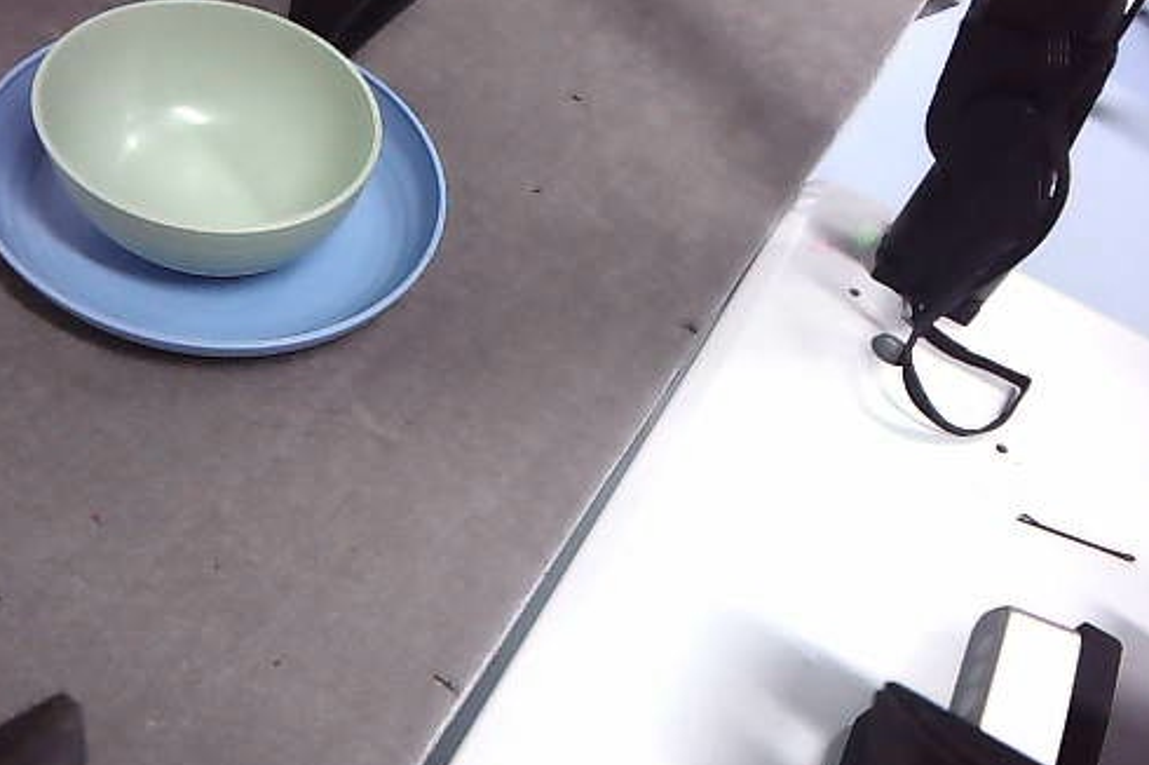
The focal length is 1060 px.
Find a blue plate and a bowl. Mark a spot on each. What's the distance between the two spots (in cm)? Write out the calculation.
Blue plate: pixel (306, 303), depth ≈ 45.7 cm
Bowl: pixel (212, 134), depth ≈ 48.7 cm
Difference across the image ≈ 9.4 cm
Depth difference = 48.7 - 45.7 = 3.0 cm
Total distance = sqrt(difference across the image^2 + depth difference^2) = sqrt(9.4^2 + 3.0^2) = 9.9 cm
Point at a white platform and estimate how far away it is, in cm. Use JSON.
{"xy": [800, 550], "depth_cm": 44.9}
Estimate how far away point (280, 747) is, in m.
0.357
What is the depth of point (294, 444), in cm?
42.3
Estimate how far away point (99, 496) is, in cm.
39.3
